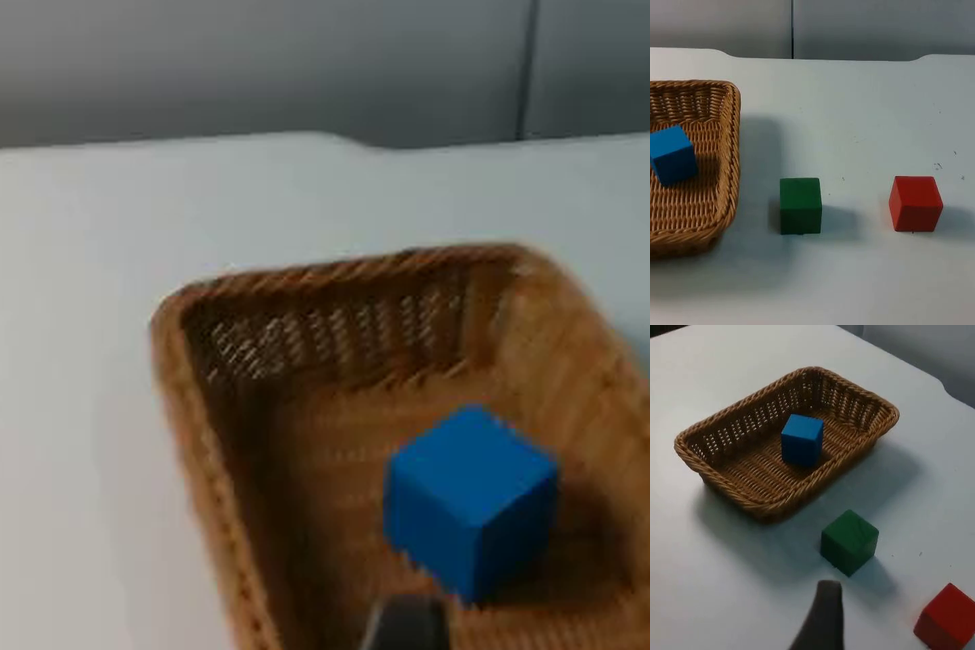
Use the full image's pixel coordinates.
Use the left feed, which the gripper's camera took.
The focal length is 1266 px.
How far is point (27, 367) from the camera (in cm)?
62.5
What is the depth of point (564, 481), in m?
0.570
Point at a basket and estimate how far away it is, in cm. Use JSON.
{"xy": [344, 272], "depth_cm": 59.1}
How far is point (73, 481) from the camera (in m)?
0.567
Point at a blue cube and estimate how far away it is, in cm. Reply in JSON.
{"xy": [470, 497], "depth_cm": 48.5}
